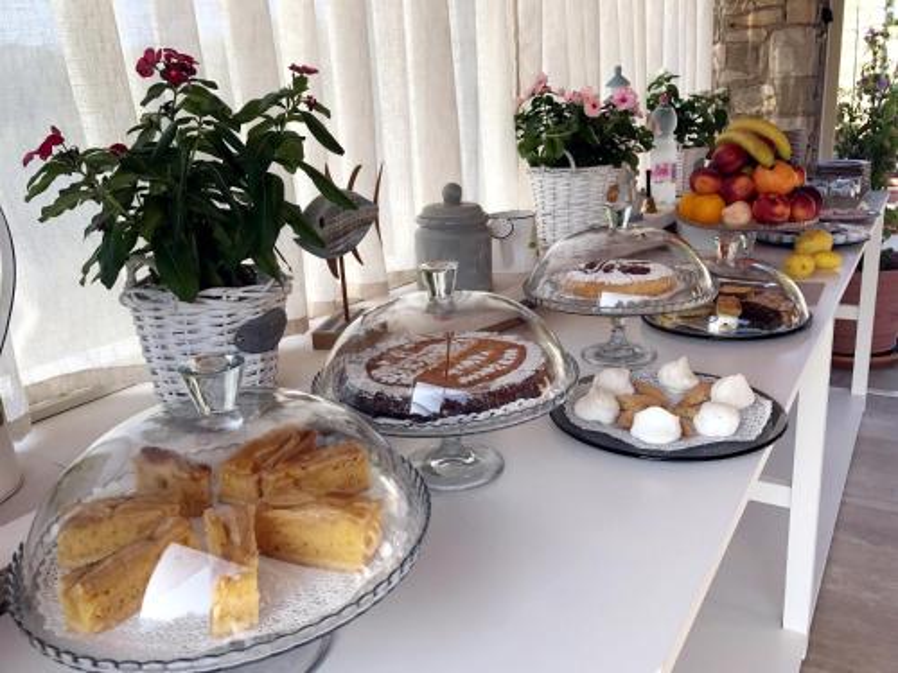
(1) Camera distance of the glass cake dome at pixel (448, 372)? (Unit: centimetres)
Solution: 141.0cm
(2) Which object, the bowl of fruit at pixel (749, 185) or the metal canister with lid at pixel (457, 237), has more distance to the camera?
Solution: the bowl of fruit
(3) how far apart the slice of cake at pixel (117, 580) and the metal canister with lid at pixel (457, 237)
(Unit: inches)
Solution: 38.5in
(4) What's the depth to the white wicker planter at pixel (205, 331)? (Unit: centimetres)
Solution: 144.6cm
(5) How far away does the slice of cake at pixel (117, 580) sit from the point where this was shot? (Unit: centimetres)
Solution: 106.6cm
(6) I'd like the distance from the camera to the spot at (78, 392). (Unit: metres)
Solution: 1.664m
